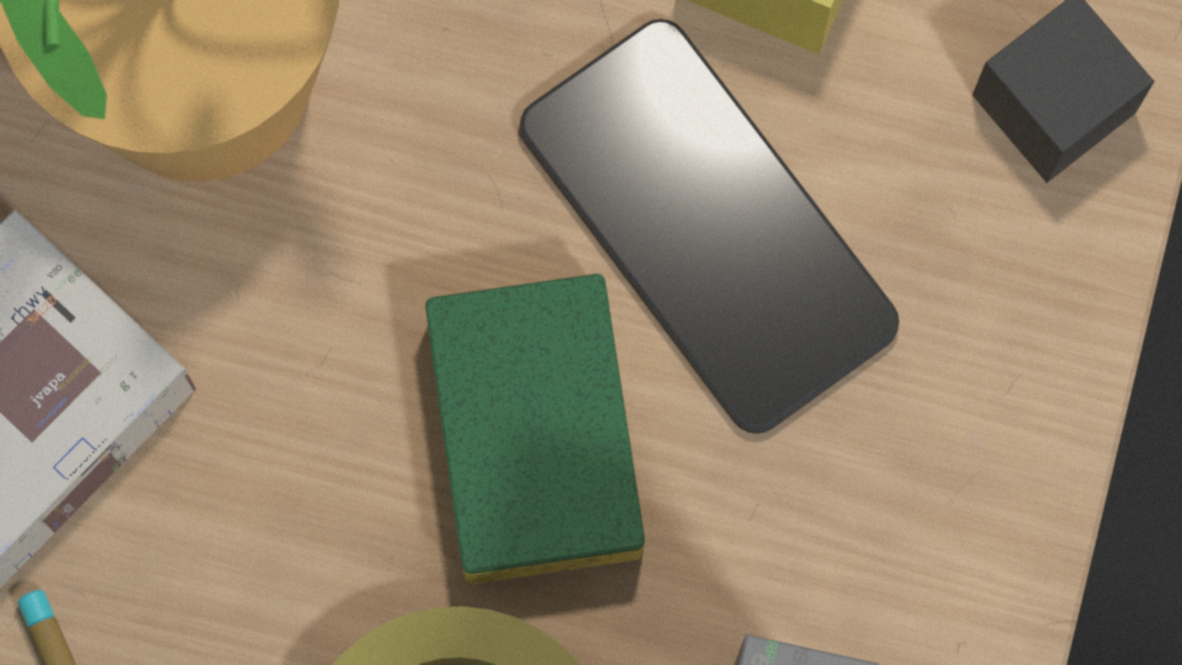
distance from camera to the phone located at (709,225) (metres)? 1.22m.
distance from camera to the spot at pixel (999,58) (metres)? 1.20m.
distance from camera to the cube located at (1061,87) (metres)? 1.20m.
